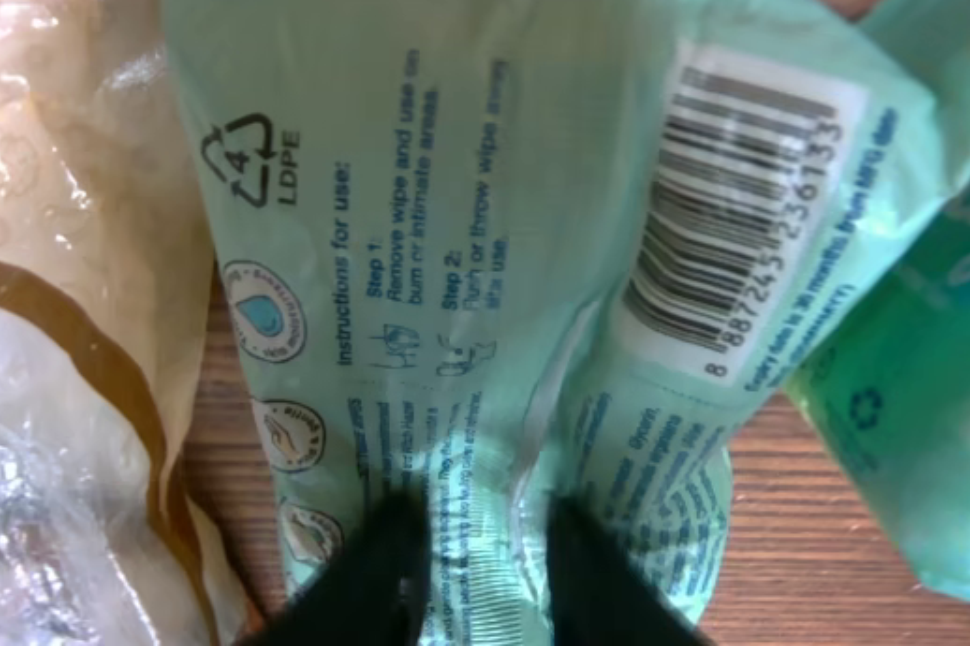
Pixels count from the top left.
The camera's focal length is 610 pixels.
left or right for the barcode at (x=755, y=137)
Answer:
right
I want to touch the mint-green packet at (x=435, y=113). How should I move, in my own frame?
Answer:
0.4 centimeters to the left; 6.3 centimeters up; 0.6 centimeters back
